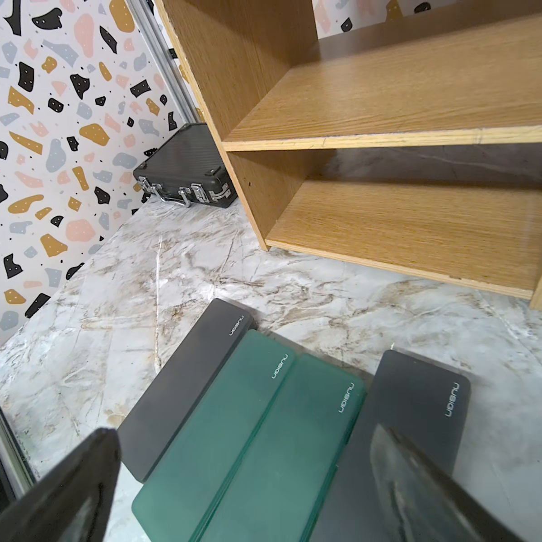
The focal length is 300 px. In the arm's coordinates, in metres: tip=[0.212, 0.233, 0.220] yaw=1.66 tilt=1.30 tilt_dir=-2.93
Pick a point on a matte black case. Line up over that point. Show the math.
Matte black case: pixel (416, 412)
Going straight down, the gripper lands: below the image
Error right in the image ~ 0.070 m
Error up in the image ~ 0.070 m
Image right, in the arm's axes = (cos(yaw), sin(yaw)) = (cos(1.66), sin(1.66)) = (-0.089, 0.996)
Image up, in the arm's axes = (-sin(yaw), cos(yaw)) = (-0.996, -0.089)
Move = error right * image right + error up * image up = 0.070 * (-0.089, 0.996) + 0.070 * (-0.996, -0.089) = (-0.076, 0.063) m
New position = tip + move = (0.212, 0.233) + (-0.076, 0.063) = (0.136, 0.296) m
Distance to move = sqrt((-0.076)**2 + 0.063**2) = 0.099 m
Lined up already (within 0.02 m)? 0.099 >= 0.02, so no
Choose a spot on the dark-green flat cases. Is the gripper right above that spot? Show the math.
Dark-green flat cases: pixel (219, 422)
Going straight down, the gripper lands: below the image
Error right in the image ~ -0.105 m
Error up in the image ~ 0.086 m
Image right, in the arm's axes = (cos(yaw), sin(yaw)) = (cos(1.66), sin(1.66)) = (-0.089, 0.996)
Image up, in the arm's axes = (-sin(yaw), cos(yaw)) = (-0.996, -0.089)
Move = error right * image right + error up * image up = -0.105 * (-0.089, 0.996) + 0.086 * (-0.996, -0.089) = (-0.076, -0.112) m
New position = tip + move = (0.212, 0.233) + (-0.076, -0.112) = (0.136, 0.121) m
Distance to move = sqrt((-0.076)**2 + (-0.112)**2) = 0.135 m
Lined up (within 0.02 m)? 0.135 >= 0.02, so no
